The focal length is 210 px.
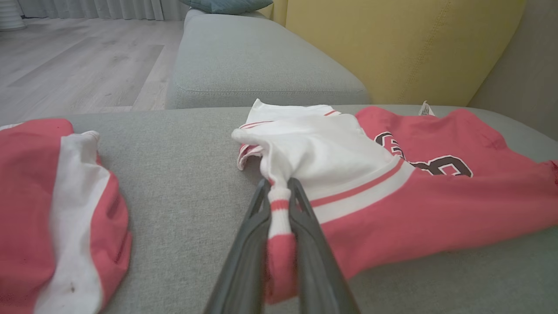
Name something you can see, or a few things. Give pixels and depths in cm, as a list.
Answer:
- yellow backrest [392, 43]: 57.3 cm

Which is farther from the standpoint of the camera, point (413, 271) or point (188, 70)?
point (188, 70)

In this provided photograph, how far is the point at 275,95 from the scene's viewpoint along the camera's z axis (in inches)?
20.65

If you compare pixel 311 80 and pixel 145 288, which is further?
pixel 311 80

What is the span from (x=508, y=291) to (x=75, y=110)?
1426mm

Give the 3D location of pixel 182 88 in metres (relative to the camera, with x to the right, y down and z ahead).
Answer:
(-0.223, -0.178, 0.487)

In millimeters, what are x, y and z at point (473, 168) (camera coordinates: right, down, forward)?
(232, 4, 246)

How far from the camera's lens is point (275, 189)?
8.9cm

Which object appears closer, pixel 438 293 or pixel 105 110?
pixel 438 293

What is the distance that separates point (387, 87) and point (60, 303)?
737mm

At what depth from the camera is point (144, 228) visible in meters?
0.165

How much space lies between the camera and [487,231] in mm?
148

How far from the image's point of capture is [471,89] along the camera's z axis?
60.9 centimetres

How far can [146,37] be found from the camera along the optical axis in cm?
205.1

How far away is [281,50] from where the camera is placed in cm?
69.0

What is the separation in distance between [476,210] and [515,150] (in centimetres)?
30.5

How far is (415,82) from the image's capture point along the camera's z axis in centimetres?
56.0

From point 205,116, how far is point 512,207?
0.356 metres
